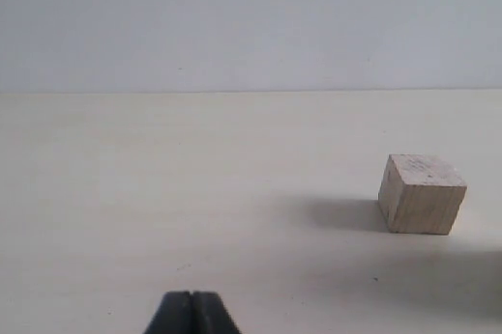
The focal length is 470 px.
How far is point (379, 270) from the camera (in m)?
0.38
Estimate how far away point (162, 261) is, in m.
0.39
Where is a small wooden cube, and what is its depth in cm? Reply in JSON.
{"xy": [423, 188], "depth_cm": 38.3}
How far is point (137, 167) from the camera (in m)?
0.51
